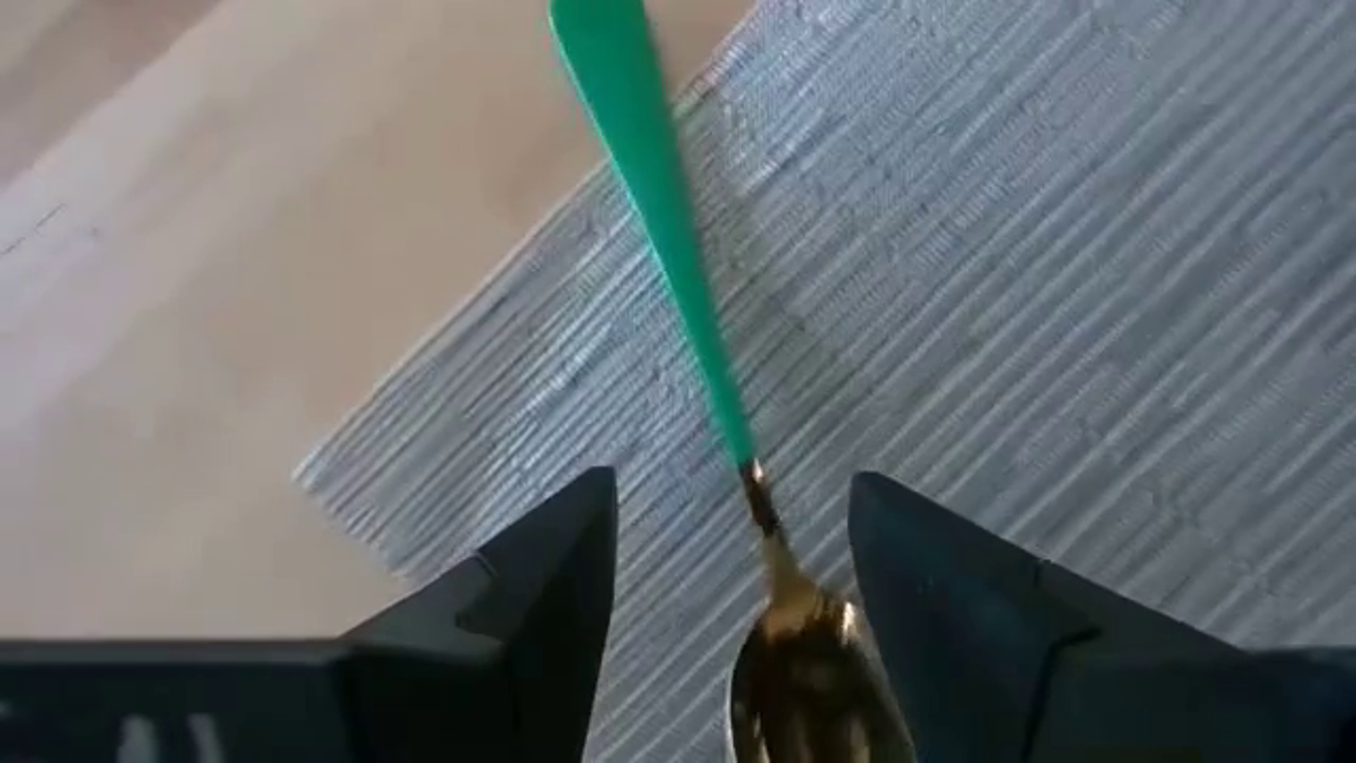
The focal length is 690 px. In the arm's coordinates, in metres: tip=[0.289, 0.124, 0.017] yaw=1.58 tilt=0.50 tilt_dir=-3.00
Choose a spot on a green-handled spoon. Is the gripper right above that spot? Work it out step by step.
Green-handled spoon: pixel (812, 708)
Where the gripper would land: (745, 505)
Error right in the picture ≈ 0.011 m
Error up in the picture ≈ -0.035 m
Picture right, in the arm's axes = (cos(yaw), sin(yaw)) = (cos(1.58), sin(1.58)) = (-0.009, 1.000)
Picture up, in the arm's axes = (-sin(yaw), cos(yaw)) = (-1.000, -0.009)
Move = error right × picture right + error up × picture up = 0.011 × (-0.009, 1.000) + (-0.035) × (-1.000, -0.009) = (0.035, 0.011) m
New position = tip + move = (0.289, 0.124) + (0.035, 0.011) = (0.324, 0.135) m
Distance to move = √(0.035² + 0.011²) = 0.037 m
Lined up (within 0.02 m)? 0.037 ≥ 0.02, so no
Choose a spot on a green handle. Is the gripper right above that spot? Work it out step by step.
Green handle: pixel (632, 109)
Where the gripper would land: (745, 505)
Error right in the picture ≈ -0.020 m
Error up in the picture ≈ 0.074 m
Picture right, in the arm's axes = (cos(yaw), sin(yaw)) = (cos(1.58), sin(1.58)) = (-0.009, 1.000)
Picture up, in the arm's axes = (-sin(yaw), cos(yaw)) = (-1.000, -0.009)
Move = error right × picture right + error up × picture up = -0.020 × (-0.009, 1.000) + 0.074 × (-1.000, -0.009) = (-0.074, -0.021) m
New position = tip + move = (0.289, 0.124) + (-0.074, -0.021) = (0.215, 0.103) m
Distance to move = √((-0.074)² + (-0.021)²) = 0.077 m
Lined up (within 0.02 m)? 0.077 ≥ 0.02, so no
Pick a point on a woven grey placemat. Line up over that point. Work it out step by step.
Woven grey placemat: pixel (1028, 187)
Where the gripper would land: (745, 505)
Error right in the picture ≈ 0.051 m
Error up in the picture ≈ 0.057 m
Picture right, in the arm's axes = (cos(yaw), sin(yaw)) = (cos(1.58), sin(1.58)) = (-0.009, 1.000)
Picture up, in the arm's axes = (-sin(yaw), cos(yaw)) = (-1.000, -0.009)
Move = error right × picture right + error up × picture up = 0.051 × (-0.009, 1.000) + 0.057 × (-1.000, -0.009) = (-0.057, 0.050) m
New position = tip + move = (0.289, 0.124) + (-0.057, 0.050) = (0.232, 0.174) m
Distance to move = √((-0.057)² + 0.050²) = 0.076 m
Lined up before moving (within 0.02 m)? 0.076 ≥ 0.02, so no
